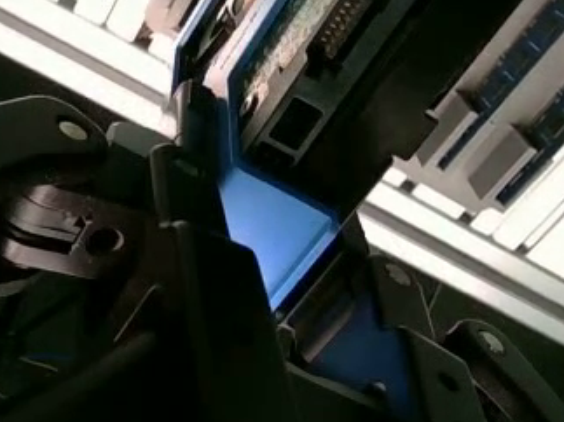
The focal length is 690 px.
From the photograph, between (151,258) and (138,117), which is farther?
(138,117)

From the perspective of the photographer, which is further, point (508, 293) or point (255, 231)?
point (508, 293)

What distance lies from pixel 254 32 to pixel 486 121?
0.195 meters

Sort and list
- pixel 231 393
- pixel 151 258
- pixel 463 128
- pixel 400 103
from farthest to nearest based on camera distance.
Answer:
pixel 463 128 → pixel 400 103 → pixel 151 258 → pixel 231 393

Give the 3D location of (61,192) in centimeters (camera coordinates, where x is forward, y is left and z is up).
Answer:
(10.1, 3.3, 0.3)

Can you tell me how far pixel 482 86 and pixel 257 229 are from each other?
0.242 meters

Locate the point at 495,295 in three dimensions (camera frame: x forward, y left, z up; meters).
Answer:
(0.423, -0.124, -0.050)

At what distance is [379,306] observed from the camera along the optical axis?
0.118m

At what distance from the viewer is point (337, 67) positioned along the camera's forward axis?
4.85 inches

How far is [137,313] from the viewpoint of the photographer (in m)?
0.094

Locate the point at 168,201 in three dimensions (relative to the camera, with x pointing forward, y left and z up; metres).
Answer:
(0.104, 0.017, 0.001)

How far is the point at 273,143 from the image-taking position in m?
0.129

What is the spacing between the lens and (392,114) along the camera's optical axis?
123 mm

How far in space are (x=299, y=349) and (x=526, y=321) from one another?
34.0 centimetres

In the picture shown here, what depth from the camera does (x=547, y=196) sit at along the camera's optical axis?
391 mm

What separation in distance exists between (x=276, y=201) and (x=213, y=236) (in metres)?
0.031

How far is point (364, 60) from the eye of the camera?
0.395 ft

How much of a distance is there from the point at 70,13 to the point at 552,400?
0.280 metres

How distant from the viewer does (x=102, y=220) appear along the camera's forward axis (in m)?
0.105

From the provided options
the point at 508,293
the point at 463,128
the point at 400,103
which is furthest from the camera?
the point at 508,293

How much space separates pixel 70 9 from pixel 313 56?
0.768 ft

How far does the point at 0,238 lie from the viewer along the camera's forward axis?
9.9 centimetres

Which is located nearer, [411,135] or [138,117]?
[411,135]
